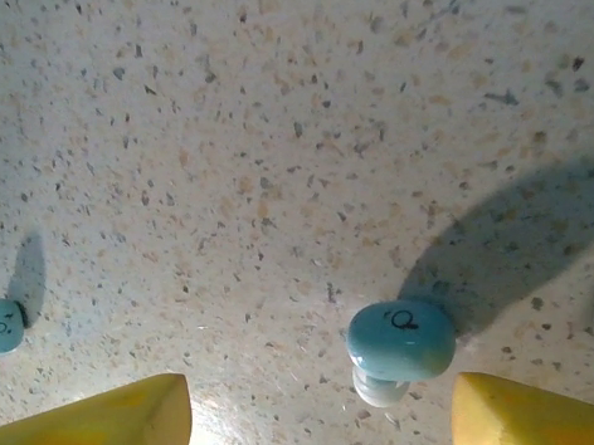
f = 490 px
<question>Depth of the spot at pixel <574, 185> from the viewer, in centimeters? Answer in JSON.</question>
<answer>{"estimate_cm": 8.0}</answer>
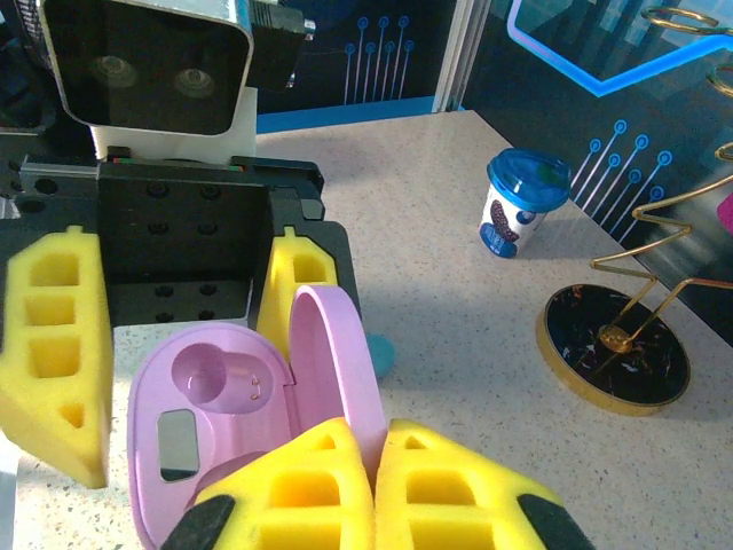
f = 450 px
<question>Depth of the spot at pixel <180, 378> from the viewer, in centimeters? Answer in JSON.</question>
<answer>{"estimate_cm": 11.1}</answer>
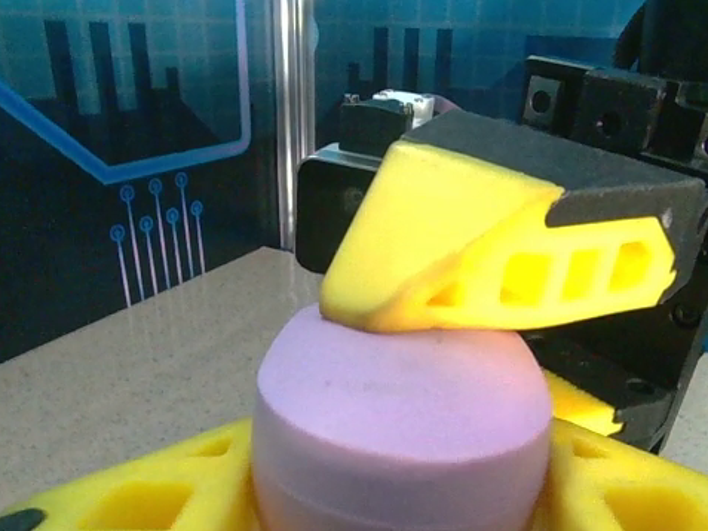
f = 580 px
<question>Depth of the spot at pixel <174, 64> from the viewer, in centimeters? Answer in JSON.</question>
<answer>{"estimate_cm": 63.7}</answer>
